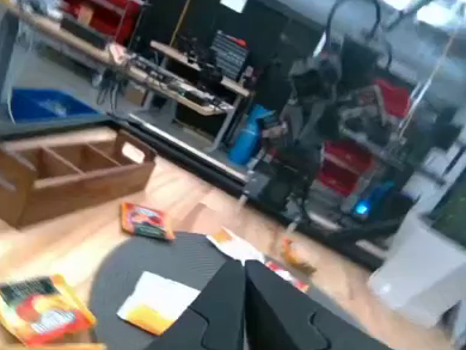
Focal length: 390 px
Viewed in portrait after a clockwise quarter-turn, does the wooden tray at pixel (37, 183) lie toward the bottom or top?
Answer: top
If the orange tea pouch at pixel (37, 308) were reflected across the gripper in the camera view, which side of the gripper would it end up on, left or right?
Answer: right
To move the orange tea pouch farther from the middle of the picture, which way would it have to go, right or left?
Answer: left
